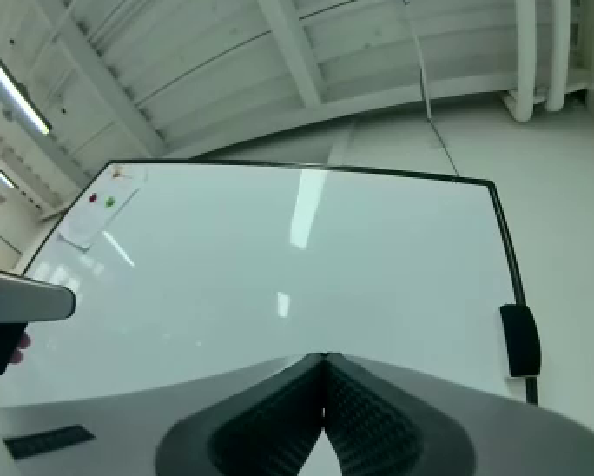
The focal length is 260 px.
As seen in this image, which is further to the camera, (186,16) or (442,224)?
(186,16)

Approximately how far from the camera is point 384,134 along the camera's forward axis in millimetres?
1435

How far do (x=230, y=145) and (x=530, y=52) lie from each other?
2.072 meters

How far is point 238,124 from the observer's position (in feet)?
6.417

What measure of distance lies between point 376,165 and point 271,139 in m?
0.974

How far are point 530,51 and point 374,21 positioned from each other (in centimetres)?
86.7

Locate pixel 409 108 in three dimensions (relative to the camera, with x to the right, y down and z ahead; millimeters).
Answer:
(742, -867, 1519)

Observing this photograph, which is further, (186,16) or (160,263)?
(186,16)

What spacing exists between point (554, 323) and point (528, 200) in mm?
509

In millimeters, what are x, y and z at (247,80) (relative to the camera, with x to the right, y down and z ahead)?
(-382, -1132, 1702)

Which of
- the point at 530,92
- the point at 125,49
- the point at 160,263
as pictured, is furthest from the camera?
the point at 125,49

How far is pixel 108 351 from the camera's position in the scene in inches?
16.81

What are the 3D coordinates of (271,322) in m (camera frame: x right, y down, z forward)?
(-0.043, 0.139, 0.425)

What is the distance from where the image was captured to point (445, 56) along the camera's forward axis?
1.199 metres

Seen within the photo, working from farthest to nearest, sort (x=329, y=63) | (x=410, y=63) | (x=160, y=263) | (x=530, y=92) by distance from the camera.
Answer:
(x=329, y=63) > (x=410, y=63) > (x=530, y=92) > (x=160, y=263)

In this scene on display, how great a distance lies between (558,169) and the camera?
0.798 m

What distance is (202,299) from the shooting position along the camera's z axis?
467mm

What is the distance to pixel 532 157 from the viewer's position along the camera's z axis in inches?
35.35

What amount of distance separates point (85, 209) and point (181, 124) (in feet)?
5.950

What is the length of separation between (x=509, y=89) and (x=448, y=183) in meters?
1.210

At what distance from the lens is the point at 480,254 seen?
0.423m

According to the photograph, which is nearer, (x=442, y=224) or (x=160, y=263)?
(x=442, y=224)

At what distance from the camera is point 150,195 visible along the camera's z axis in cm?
67.1
